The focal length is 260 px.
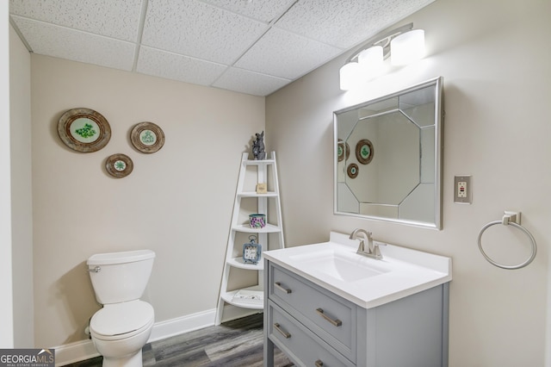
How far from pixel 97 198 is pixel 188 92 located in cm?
116

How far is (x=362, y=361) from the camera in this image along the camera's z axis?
1001 millimetres

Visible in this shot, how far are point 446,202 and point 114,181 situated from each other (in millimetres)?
2255

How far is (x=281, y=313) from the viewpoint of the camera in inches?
58.8

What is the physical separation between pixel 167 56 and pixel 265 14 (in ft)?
2.77

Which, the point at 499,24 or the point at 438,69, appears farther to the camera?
the point at 438,69

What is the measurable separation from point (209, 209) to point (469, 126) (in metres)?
2.04

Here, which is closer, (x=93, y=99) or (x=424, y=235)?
(x=424, y=235)

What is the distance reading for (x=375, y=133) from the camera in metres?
1.62

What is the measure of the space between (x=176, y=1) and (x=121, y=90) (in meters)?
1.10

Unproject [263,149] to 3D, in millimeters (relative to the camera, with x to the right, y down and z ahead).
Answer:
(-124, -339, 2588)

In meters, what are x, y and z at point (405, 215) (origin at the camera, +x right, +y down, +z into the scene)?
(0.72, 0.18, 1.44)

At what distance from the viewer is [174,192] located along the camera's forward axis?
7.52 ft

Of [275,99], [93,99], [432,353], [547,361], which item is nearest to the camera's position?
[547,361]

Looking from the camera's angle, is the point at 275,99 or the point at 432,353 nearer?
the point at 432,353

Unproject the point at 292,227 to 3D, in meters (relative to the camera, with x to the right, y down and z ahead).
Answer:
(0.15, 0.41, 2.37)

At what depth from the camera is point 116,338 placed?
154 centimetres

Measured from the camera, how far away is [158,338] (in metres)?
2.20

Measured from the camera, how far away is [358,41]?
1.65 metres

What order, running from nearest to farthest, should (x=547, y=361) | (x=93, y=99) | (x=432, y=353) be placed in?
(x=547, y=361) < (x=432, y=353) < (x=93, y=99)

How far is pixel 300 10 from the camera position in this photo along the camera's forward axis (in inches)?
53.5

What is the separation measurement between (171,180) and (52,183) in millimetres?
802

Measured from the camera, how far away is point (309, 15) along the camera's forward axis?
1390 mm
